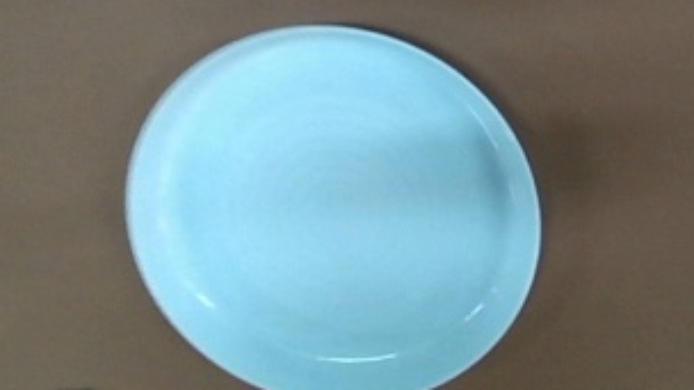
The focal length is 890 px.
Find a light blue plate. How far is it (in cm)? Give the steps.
Position in the image: (336, 226)
Edges: (146, 121), (519, 308)
Size in the image = √((519 - 146)² + (308 - 121)²) = 417 px
Actual size ≈ 18.8 cm
Depth = focal length · actual size / size in the image = 890 · 18.8 / 417 = 40.1 cm
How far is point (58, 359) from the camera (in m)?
0.448
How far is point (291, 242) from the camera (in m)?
0.414
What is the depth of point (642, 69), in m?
0.376
